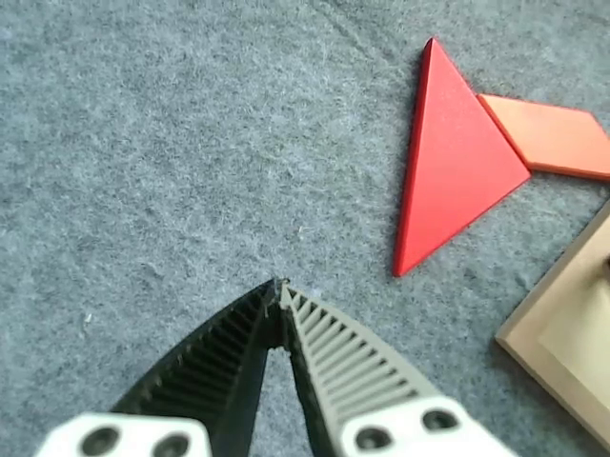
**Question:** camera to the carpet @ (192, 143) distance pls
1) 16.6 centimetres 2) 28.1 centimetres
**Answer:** 1) 16.6 centimetres

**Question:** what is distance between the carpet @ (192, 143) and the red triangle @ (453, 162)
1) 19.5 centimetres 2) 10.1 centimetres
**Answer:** 2) 10.1 centimetres

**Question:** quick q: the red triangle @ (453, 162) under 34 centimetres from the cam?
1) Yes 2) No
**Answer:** 1) Yes

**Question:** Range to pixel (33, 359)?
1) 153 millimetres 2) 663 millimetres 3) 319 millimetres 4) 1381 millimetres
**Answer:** 1) 153 millimetres

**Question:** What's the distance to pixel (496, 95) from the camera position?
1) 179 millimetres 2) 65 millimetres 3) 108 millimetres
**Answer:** 1) 179 millimetres

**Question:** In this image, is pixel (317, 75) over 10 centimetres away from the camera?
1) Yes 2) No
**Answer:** 1) Yes

